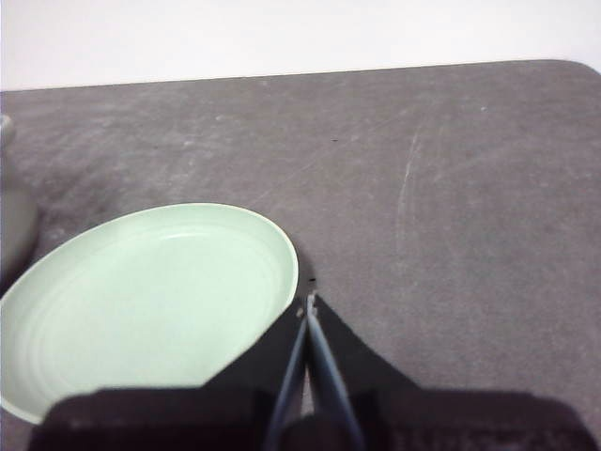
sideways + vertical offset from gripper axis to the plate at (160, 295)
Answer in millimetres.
Left: 107mm and down: 87mm

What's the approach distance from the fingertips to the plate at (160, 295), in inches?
6.0in

